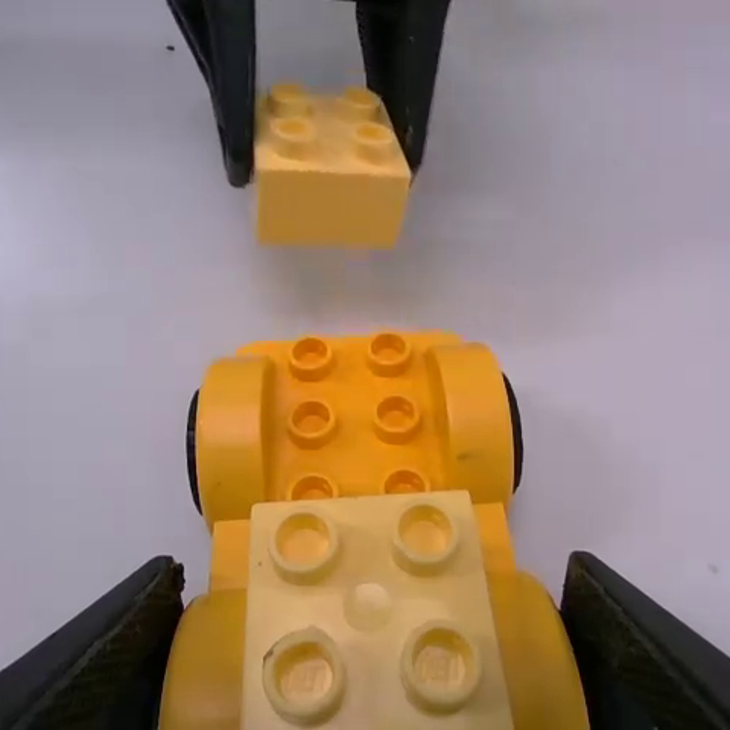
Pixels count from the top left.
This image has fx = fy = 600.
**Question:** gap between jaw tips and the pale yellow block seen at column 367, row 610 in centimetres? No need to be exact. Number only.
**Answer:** 2

